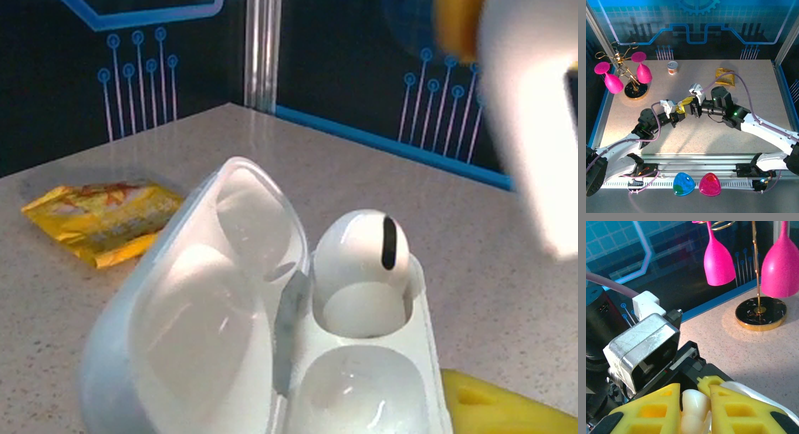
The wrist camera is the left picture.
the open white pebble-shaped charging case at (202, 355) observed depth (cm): 6.0
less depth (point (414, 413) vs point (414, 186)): point (414, 413)
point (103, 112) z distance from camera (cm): 71.3
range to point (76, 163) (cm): 67.2
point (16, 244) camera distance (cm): 52.2
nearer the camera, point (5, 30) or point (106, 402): point (106, 402)
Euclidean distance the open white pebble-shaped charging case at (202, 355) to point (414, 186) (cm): 63.1
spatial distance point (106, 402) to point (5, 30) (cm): 63.3
